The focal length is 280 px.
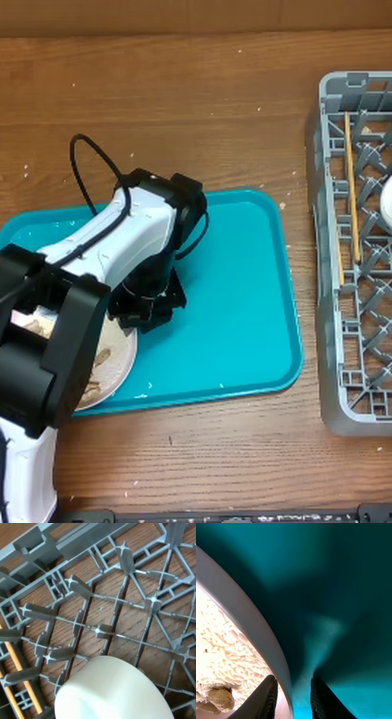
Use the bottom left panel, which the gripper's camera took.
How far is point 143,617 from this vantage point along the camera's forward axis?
32.1cm

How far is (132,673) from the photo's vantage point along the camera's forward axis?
0.752 feet

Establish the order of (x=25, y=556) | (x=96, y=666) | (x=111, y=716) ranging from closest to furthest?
(x=111, y=716) < (x=96, y=666) < (x=25, y=556)

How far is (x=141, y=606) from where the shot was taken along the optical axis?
317 millimetres

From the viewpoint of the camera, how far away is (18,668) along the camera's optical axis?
0.323m

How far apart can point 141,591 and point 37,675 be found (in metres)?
0.155

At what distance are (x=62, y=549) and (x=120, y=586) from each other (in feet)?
0.261

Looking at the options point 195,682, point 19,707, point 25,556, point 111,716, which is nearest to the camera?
point 111,716

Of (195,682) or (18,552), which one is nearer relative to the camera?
(18,552)

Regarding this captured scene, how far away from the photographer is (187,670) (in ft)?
1.004

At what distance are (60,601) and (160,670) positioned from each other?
138 mm

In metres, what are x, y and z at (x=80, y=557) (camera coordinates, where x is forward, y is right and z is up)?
(0.333, -0.022, 0.075)

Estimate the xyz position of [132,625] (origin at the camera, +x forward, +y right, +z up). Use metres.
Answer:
(0.324, 0.038, -0.006)

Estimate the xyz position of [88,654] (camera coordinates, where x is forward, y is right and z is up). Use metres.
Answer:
(0.332, -0.013, -0.040)

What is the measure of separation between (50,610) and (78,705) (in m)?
0.132

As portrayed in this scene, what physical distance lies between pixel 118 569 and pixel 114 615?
0.174 ft

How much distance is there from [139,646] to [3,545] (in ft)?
0.739

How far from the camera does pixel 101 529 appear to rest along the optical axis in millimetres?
302

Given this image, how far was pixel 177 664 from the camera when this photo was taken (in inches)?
12.16

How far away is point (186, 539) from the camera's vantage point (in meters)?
0.320

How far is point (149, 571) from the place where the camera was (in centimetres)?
31.6

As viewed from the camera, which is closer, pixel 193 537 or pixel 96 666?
pixel 96 666

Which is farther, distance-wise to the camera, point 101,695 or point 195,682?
point 195,682
